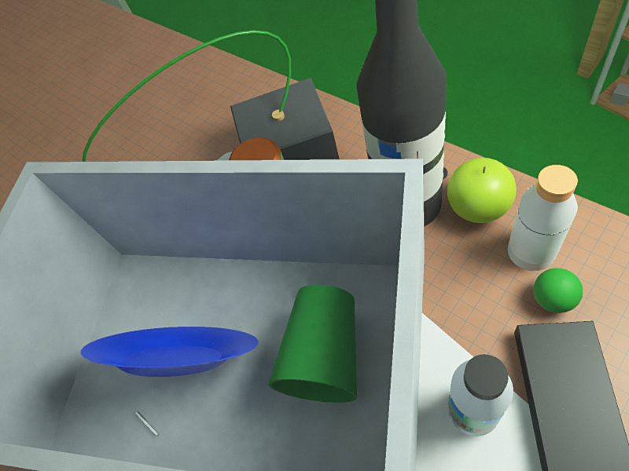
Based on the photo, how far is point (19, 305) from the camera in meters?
0.47

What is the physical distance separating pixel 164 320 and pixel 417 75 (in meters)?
0.37

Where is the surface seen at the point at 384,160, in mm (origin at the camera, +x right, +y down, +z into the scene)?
(57, -61, 409)

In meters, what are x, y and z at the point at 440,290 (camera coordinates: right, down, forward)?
(0.132, 0.058, 0.523)

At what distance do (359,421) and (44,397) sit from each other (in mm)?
317

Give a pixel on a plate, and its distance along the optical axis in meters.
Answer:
[170,350], 0.498 meters

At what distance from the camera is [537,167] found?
1584mm

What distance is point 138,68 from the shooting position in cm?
81.4

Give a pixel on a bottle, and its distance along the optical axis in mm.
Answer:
[543, 219], 440 mm

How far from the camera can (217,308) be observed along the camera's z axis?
1.835ft

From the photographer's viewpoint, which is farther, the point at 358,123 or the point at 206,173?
the point at 358,123

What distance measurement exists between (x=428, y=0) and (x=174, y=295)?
1.95 meters

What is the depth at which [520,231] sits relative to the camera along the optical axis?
1.555ft

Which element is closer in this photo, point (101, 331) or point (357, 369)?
point (357, 369)

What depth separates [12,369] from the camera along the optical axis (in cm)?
46.6

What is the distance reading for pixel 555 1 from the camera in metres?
1.95

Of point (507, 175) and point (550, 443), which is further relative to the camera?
point (507, 175)

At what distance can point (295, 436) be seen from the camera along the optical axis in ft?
1.56

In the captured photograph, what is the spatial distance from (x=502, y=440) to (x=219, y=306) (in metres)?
0.31
